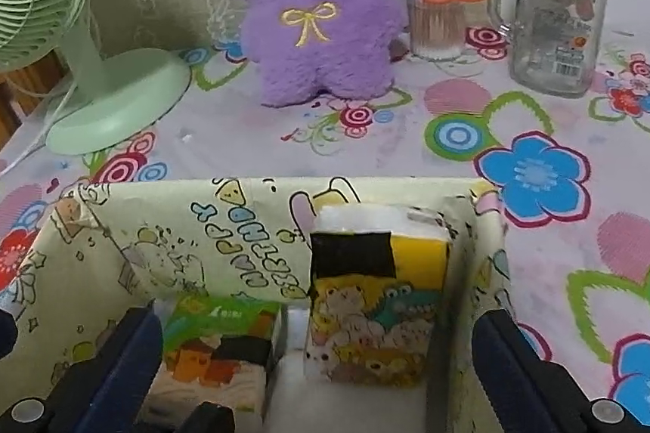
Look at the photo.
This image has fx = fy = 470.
What's the minimum gripper opening that fits around the yellow cartoon tissue pack at column 380, row 259 in centimetres? Format: JSON
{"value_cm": 4.9}

Who's closer to the camera, the yellow cartoon tissue pack at column 380, row 259 or the pale yellow fabric basket? Format: JSON
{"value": "yellow cartoon tissue pack"}

Looking at this photo, what's the depth of the purple plush in centimetres? Format: JSON
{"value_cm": 35.0}

